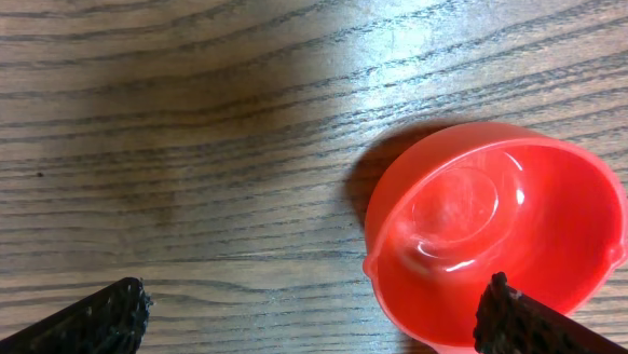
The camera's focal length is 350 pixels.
Operator: Tell me: the surface at (283, 321) or the surface at (148, 26), which is nearer the camera? Format: JSON
Robot: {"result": "surface at (148, 26)"}
Operator: how far is it the surface at (325, 30) to the orange-red scoop located at (501, 228)
Use cm. Round it. Format: JSON
Robot: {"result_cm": 8}
Operator: Checking: how far is the orange-red scoop located at (501, 228) from my camera right now? Use cm. Round it. Format: JSON
Robot: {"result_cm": 11}
Operator: So how far away from us is the surface at (198, 194) in this picture? Use cm. Round it. Format: JSON
Robot: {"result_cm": 11}
Operator: what depth is the surface at (385, 186) at
Use cm. Round it. Format: JSON
Robot: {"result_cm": 9}
Operator: What's the distance to the surface at (52, 108) from the camera position? Use cm. Round it. Format: JSON
Robot: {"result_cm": 11}
Operator: Estimate the distance between the camera and the surface at (325, 30). Use cm. Round it. Format: JSON
Robot: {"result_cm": 10}
Operator: Measure the straight-line distance from the surface at (52, 108) to the surface at (283, 321). Use cm. Round it. Format: JSON
Robot: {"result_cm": 10}
